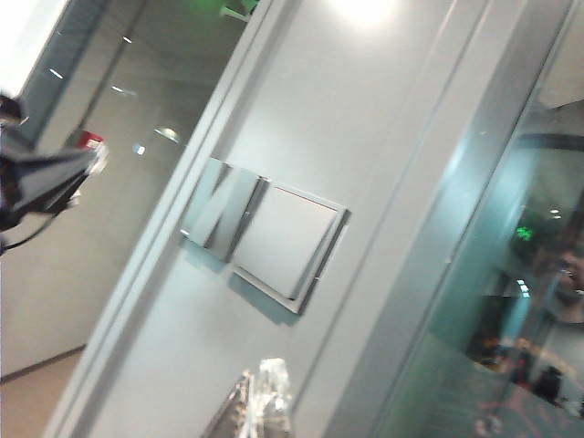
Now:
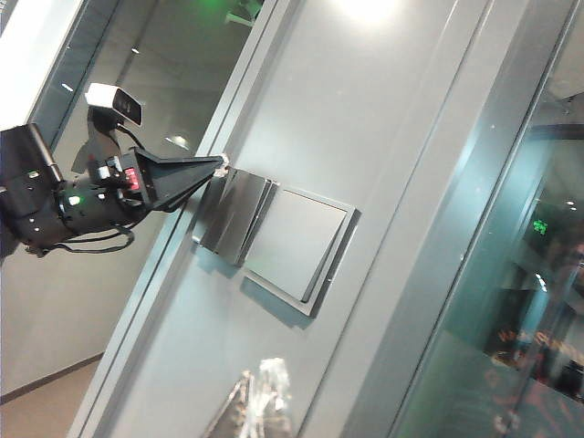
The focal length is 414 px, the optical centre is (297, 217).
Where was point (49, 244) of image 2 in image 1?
moved
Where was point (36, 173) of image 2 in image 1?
moved
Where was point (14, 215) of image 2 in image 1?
moved
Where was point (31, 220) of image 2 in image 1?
moved
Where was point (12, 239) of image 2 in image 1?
moved
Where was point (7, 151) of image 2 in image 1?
moved
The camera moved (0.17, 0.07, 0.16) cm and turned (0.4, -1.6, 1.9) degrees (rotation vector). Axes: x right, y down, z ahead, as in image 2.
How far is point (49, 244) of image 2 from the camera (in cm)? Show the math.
Match in image 1: it moved, so can't triangulate
Depth ~ 40.8 cm
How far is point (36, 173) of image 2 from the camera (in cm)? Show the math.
Match in image 1: it moved, so can't triangulate
Depth ~ 39.3 cm
